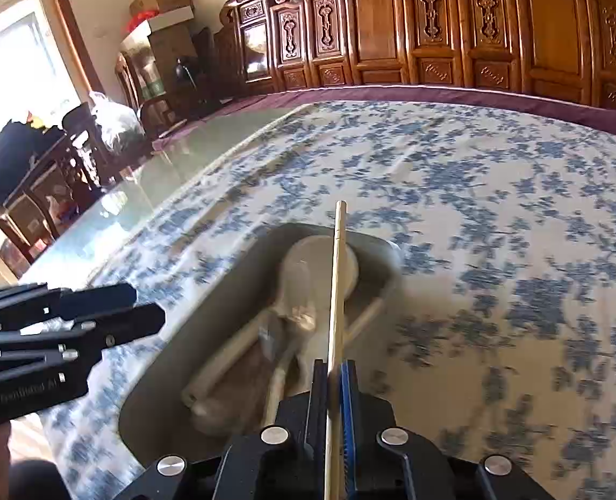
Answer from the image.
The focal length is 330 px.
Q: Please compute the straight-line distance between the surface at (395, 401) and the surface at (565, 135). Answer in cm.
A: 51.3 cm
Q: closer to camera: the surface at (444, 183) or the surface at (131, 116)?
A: The surface at (444, 183)
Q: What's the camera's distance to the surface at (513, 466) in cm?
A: 5.4 cm
